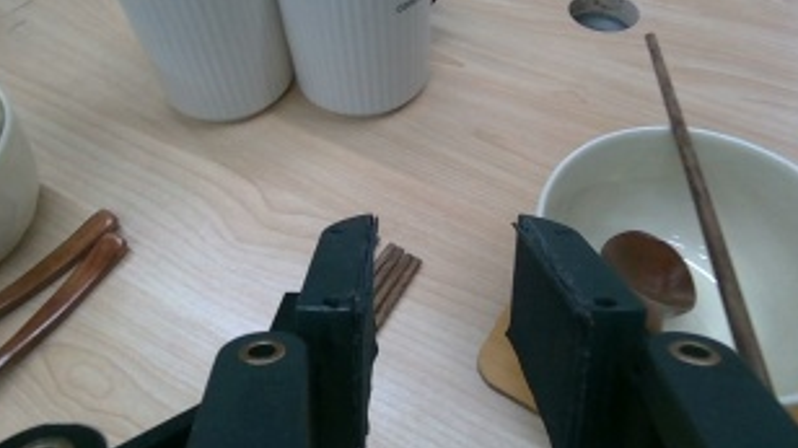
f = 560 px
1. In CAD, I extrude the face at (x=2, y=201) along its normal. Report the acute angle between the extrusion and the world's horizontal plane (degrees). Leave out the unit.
17
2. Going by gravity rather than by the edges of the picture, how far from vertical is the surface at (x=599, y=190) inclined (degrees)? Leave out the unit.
19
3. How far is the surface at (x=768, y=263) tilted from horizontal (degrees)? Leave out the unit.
68
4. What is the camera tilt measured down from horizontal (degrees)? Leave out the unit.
54
